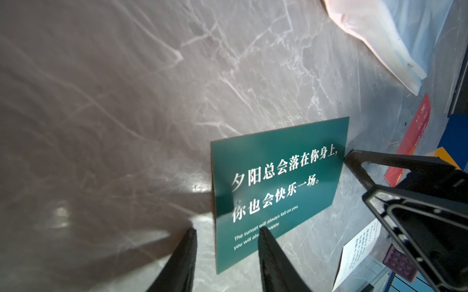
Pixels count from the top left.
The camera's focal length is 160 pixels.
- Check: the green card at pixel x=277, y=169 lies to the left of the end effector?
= No
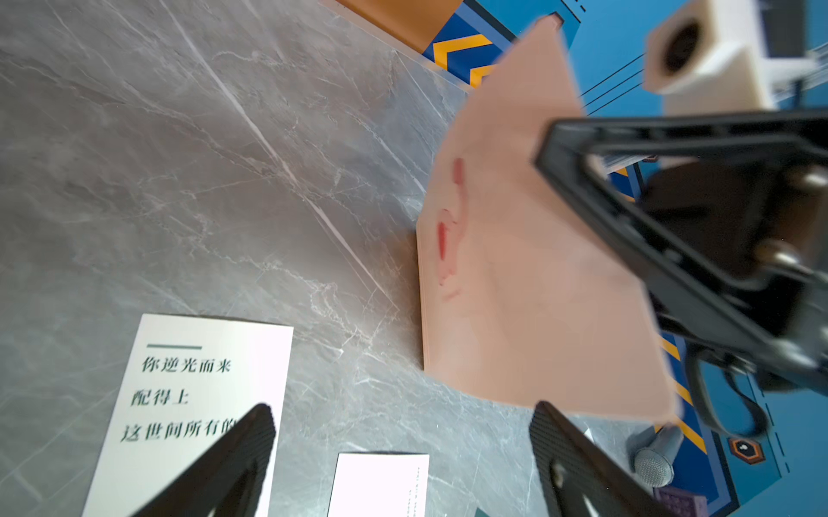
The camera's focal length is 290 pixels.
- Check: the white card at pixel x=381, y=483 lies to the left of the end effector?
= Yes
